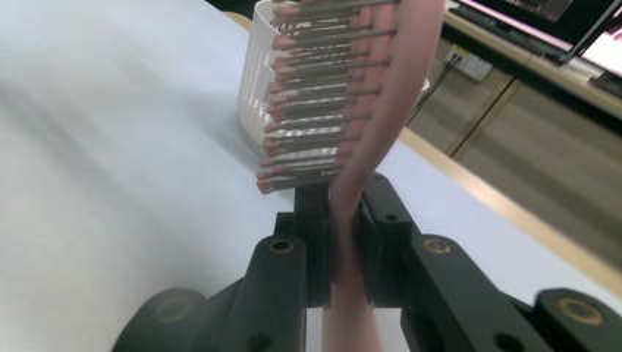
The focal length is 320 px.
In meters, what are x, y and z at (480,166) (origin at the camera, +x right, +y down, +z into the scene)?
(0.757, -0.038, 1.413)

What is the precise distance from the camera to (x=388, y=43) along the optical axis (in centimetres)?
6.7

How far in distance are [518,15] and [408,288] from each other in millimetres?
1793

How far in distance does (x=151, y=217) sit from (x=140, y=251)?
0.081ft

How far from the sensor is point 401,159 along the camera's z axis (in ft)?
1.207

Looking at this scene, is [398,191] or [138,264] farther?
[398,191]

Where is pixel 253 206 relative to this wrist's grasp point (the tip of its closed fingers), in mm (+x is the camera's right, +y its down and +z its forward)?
(-51, 16, 122)

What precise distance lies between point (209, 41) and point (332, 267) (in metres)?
0.415

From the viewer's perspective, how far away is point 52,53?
285 mm

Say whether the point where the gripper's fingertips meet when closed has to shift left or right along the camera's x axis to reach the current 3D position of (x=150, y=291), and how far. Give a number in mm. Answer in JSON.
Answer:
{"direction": "left", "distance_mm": 92}

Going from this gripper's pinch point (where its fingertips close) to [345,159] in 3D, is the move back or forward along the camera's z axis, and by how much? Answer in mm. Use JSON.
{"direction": "back", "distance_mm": 32}

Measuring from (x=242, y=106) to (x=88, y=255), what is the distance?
0.551 feet

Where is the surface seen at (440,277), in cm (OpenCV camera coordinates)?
(2.4, 1.9, 6.0)

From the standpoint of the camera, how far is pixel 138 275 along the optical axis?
0.555ft

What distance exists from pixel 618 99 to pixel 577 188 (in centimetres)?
34.3

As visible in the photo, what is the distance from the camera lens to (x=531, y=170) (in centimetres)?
130.1

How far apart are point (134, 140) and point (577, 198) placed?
5.100 feet

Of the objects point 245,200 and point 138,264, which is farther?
point 245,200

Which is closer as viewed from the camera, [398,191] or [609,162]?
[398,191]

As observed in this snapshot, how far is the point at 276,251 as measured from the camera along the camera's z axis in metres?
0.070

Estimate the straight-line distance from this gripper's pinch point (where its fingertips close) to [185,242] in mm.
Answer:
122

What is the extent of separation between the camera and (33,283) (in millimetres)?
149

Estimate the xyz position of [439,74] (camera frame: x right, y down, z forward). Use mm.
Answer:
(548, -430, 1350)

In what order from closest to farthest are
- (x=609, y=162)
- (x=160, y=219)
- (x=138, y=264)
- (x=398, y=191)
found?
(x=138, y=264) → (x=160, y=219) → (x=398, y=191) → (x=609, y=162)

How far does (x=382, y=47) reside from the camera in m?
0.068

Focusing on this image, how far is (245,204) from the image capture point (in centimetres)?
23.3

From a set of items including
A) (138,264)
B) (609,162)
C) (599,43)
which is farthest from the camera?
(599,43)
